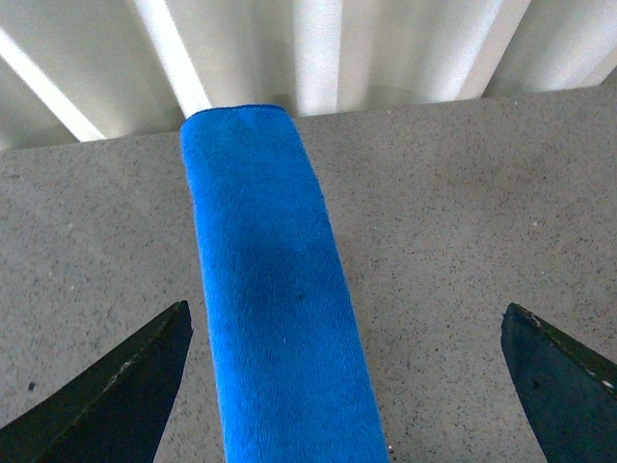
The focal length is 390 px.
- the blue microfibre towel seen at (296, 399) fingertip range: 12.2 cm
